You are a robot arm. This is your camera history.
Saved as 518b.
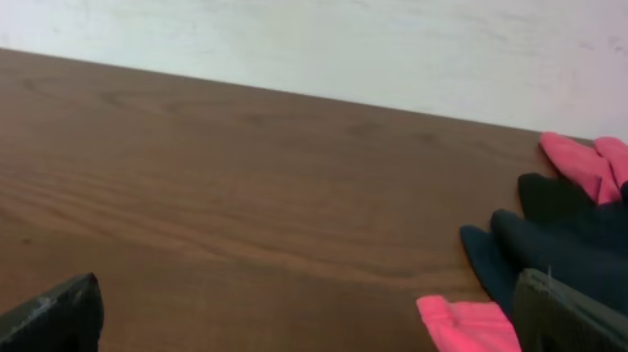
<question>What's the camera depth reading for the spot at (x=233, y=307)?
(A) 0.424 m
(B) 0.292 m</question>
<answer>(B)</answer>
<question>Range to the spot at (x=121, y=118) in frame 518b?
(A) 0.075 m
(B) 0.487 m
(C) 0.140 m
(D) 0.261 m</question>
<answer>(B)</answer>
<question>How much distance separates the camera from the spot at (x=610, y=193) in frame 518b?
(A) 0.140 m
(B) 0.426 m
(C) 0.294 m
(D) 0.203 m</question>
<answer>(B)</answer>
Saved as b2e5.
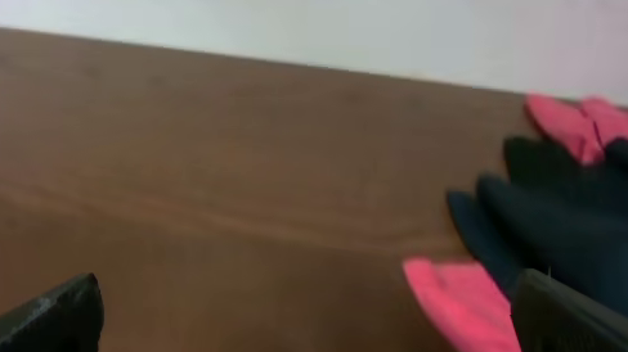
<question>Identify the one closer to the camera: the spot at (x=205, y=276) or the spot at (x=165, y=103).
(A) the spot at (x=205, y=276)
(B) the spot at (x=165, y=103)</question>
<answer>(A)</answer>
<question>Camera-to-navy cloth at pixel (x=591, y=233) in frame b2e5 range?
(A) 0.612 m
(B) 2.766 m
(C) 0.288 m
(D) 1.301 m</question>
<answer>(C)</answer>
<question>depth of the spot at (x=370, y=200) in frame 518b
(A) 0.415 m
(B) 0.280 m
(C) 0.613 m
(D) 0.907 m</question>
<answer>(A)</answer>
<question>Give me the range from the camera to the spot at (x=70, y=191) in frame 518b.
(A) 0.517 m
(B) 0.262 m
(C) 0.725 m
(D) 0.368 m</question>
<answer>(D)</answer>
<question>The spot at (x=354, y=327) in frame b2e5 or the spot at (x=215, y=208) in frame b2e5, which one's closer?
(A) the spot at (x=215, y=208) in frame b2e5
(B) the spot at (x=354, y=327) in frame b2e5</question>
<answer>(B)</answer>
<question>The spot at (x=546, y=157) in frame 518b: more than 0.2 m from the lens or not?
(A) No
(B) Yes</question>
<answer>(B)</answer>
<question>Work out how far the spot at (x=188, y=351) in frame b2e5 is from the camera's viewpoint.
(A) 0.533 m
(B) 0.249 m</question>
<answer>(B)</answer>
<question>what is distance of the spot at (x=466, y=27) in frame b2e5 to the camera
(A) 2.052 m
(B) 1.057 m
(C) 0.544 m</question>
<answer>(C)</answer>
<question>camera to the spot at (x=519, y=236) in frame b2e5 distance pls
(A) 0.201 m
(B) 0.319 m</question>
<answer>(B)</answer>
